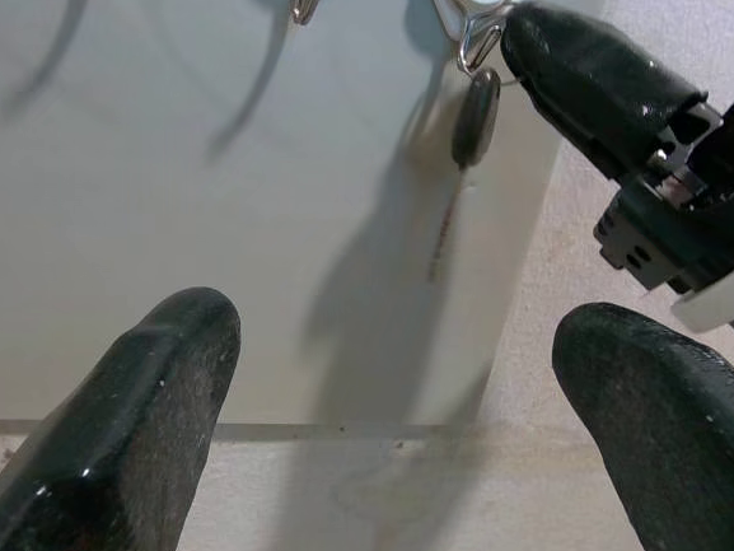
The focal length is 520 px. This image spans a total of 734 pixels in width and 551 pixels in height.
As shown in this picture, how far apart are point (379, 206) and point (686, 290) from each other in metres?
0.12

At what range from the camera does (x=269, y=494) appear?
0.27 metres

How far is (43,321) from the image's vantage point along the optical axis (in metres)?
0.20

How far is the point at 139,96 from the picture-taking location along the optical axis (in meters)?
0.18

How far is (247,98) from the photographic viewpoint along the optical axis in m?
0.19

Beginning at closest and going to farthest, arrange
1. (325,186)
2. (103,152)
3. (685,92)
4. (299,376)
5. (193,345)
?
1. (193,345)
2. (685,92)
3. (103,152)
4. (325,186)
5. (299,376)

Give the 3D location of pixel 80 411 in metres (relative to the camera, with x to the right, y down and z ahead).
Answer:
(-0.034, 0.016, 0.060)

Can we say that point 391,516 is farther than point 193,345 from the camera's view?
Yes

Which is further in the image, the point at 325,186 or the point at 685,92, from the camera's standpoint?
the point at 325,186

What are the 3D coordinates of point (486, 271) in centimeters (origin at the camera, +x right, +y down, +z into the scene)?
(5.9, -0.2, 25.4)

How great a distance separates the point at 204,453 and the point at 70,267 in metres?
0.14

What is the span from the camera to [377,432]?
271mm

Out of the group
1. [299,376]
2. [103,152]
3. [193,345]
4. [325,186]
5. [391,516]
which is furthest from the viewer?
[391,516]

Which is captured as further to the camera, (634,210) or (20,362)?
(20,362)

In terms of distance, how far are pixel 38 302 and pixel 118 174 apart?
60 millimetres

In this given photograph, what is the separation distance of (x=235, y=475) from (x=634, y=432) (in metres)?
0.22

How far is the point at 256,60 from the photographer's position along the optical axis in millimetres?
191

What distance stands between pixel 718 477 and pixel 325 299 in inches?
7.18

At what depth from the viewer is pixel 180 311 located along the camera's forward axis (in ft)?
0.28

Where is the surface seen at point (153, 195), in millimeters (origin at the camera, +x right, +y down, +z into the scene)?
(-82, -31, 196)

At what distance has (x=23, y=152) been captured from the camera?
17.9cm

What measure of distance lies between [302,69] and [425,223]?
0.276 feet

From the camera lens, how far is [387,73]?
206mm
